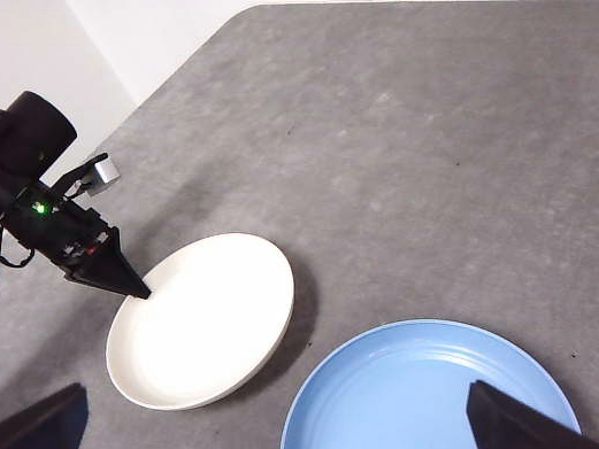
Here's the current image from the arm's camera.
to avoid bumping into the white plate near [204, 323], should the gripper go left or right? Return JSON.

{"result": "right"}

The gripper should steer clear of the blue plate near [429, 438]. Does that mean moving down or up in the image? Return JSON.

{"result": "up"}

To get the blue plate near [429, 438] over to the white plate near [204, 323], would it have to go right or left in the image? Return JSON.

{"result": "left"}

